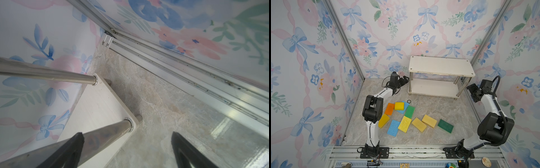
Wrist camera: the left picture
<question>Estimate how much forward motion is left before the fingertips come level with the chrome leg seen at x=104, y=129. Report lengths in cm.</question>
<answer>4.9 cm</answer>
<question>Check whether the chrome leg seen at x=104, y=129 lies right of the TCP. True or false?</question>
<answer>false</answer>
